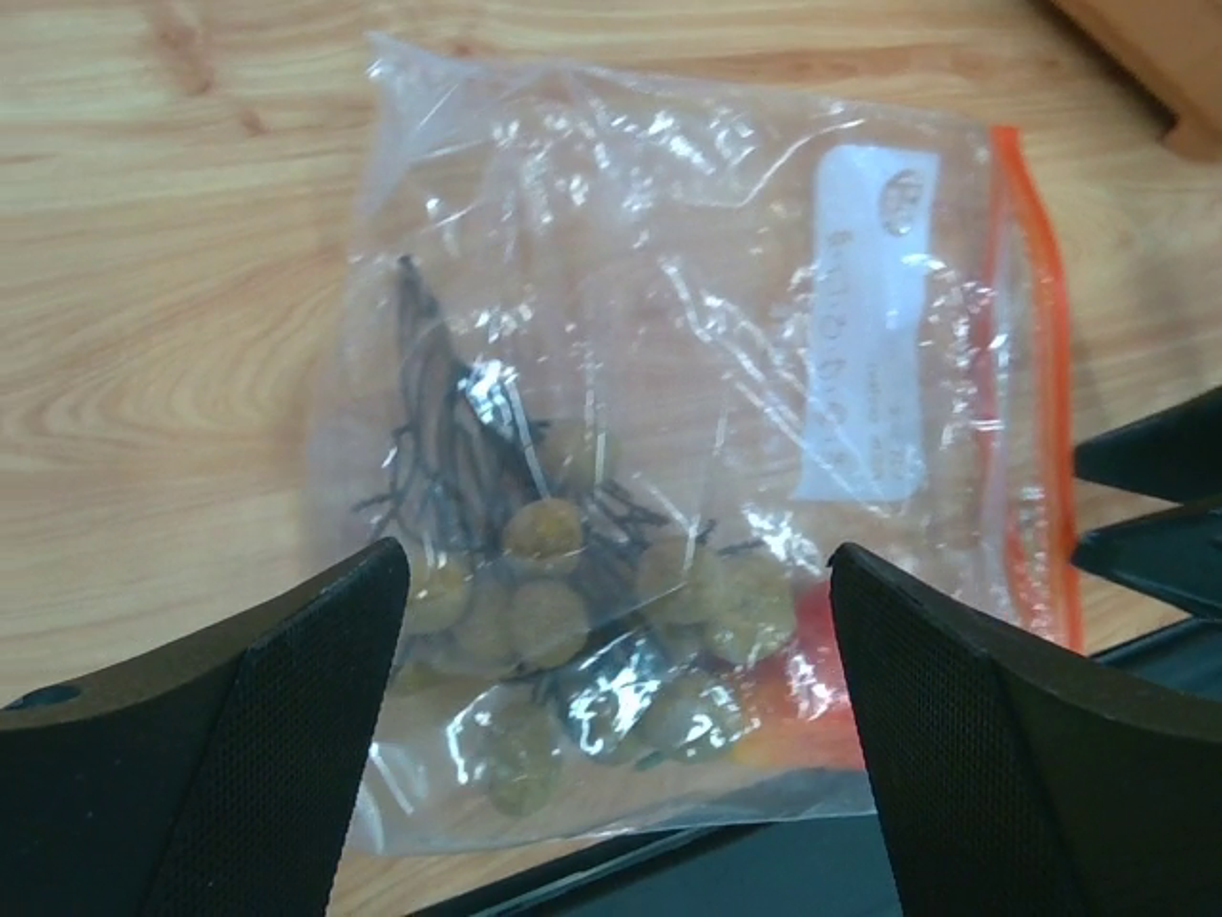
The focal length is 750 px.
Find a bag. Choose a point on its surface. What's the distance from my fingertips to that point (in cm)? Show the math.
Where the fingertips would meet: pixel (618, 566), depth ≈ 14.9 cm
Bag: pixel (684, 335), depth ≈ 27.4 cm
Forward = object depth - fingertip depth = 27.4 - 14.9 = 12.5 cm
Right of the fingertips ≈ 2.3 cm
Down from the fingertips ≈ -6.8 cm
Distance = sqrt(forward^2 + right^2 + down^2) = sqrt(12.5^2 + 2.3^2 + (-6.8)^2) = 14.4 cm
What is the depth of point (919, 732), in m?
0.11
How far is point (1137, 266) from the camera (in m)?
0.34
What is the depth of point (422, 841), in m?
0.23
